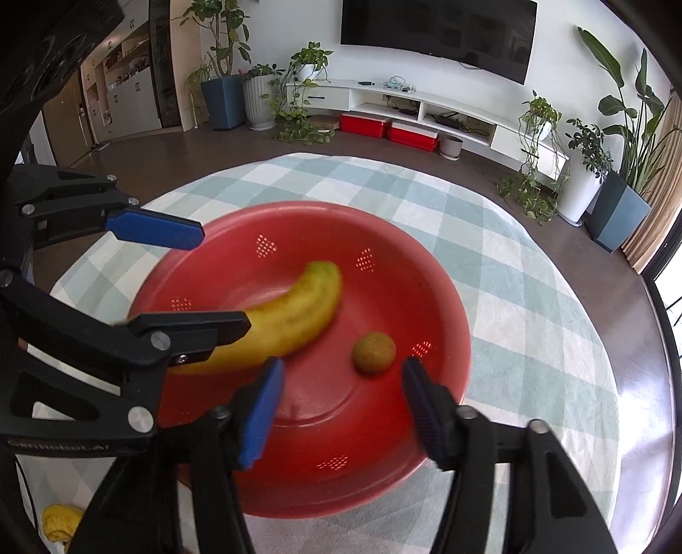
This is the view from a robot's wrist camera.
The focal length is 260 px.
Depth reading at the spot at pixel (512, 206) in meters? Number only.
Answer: 1.27
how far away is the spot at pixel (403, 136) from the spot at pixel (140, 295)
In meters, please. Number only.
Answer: 1.95
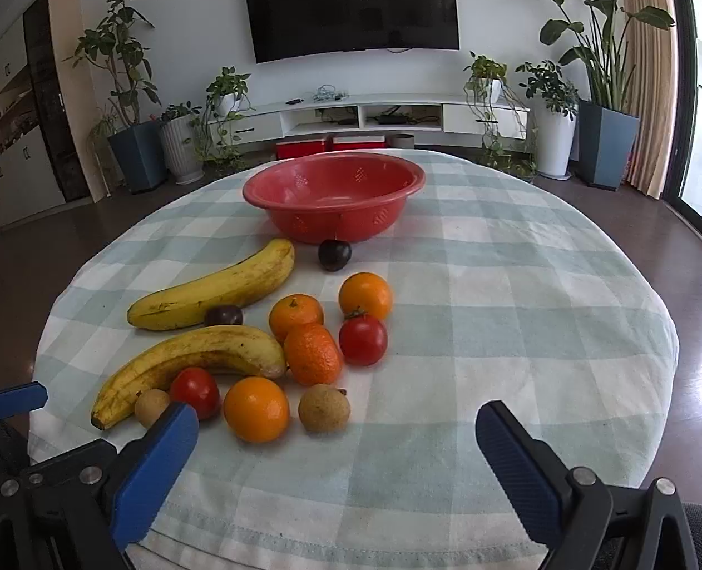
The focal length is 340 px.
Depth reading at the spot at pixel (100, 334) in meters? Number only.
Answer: 0.26
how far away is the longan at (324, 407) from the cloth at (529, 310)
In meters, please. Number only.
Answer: 0.18
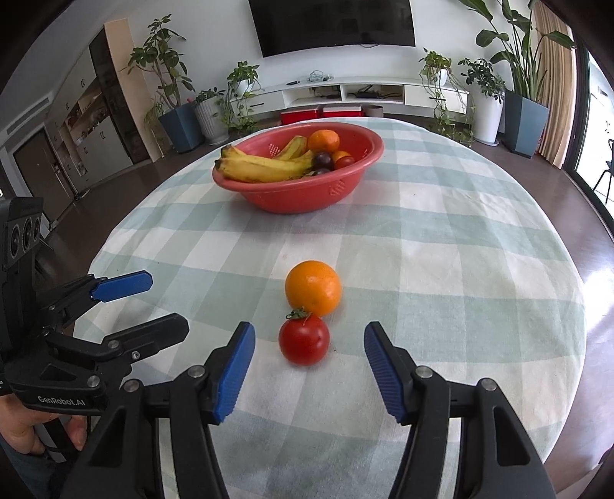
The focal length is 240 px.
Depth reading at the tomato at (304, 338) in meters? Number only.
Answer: 0.13
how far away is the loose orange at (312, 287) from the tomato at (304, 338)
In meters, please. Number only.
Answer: 0.03
